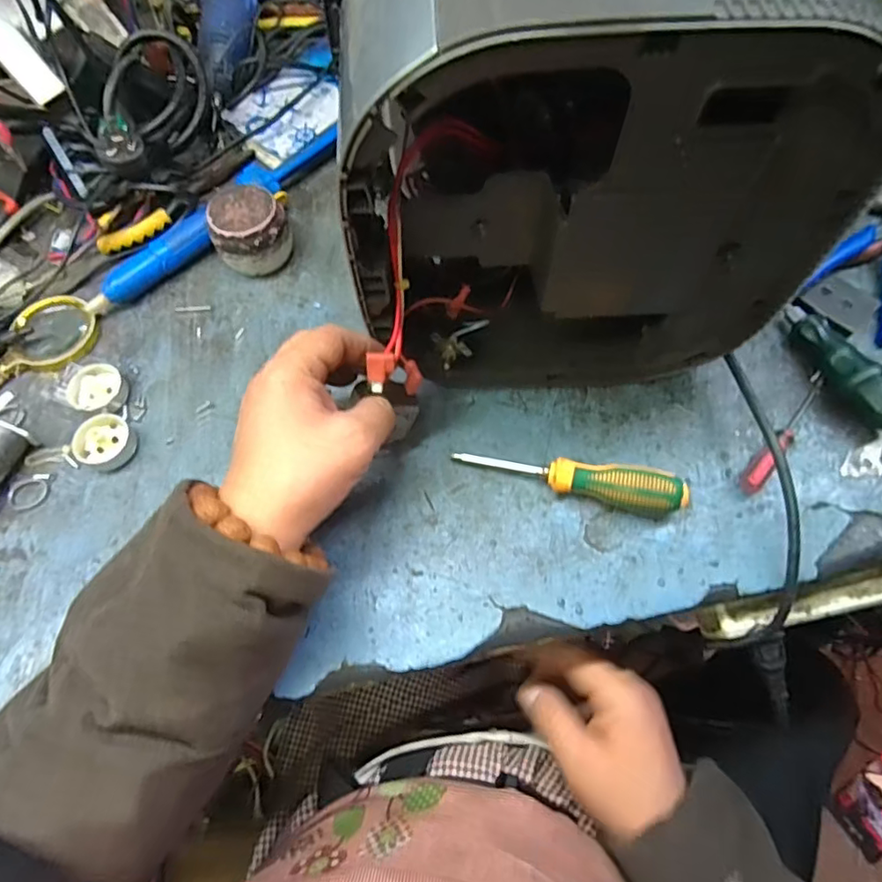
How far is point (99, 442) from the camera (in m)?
0.422
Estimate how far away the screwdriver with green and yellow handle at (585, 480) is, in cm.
39.5
